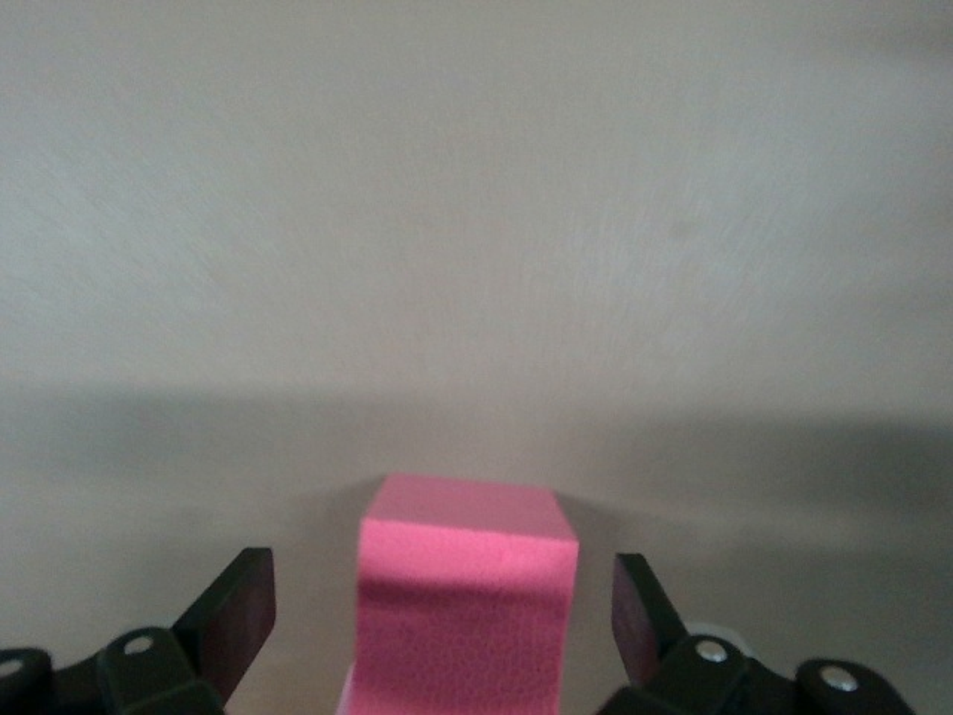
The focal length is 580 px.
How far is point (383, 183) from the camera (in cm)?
21.0
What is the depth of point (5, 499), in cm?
21.5
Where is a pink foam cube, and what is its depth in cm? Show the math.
Location: (465, 562)
Edge pixels: (359, 593), (568, 607)
Size in the image = sqrt((568 - 359)^2 + (607 - 593)^2) = 209 px
Physical size: about 5.6 cm
Distance from the camera = focal length * physical size / size in the image = 580 * 5.6 / 209 = 15.5 cm
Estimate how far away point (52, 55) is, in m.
0.208
